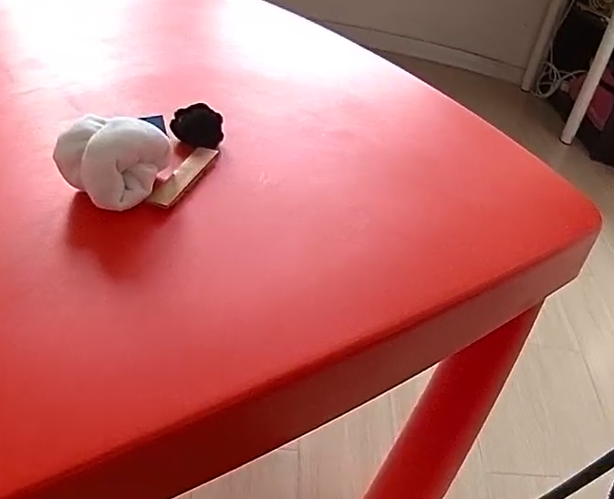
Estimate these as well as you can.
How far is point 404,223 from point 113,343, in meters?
0.155 m
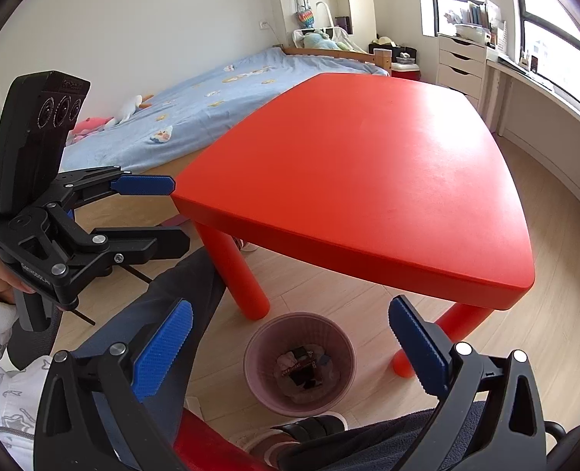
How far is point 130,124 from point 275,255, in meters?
1.133 m
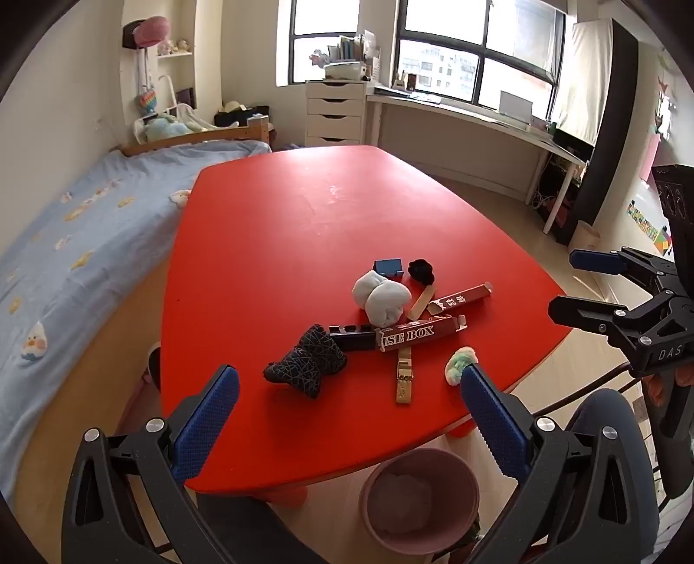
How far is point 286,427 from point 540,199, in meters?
2.260 m
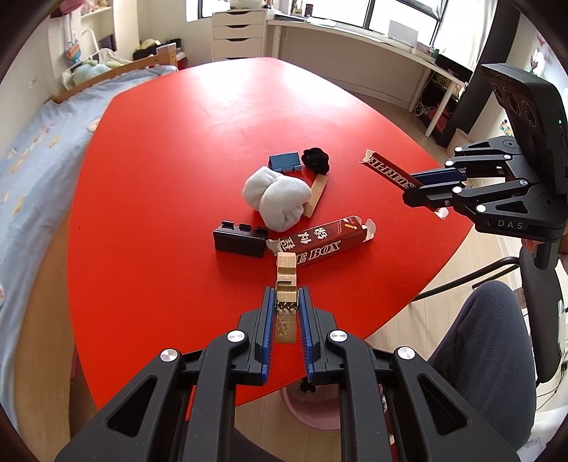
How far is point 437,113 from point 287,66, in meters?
1.413 m
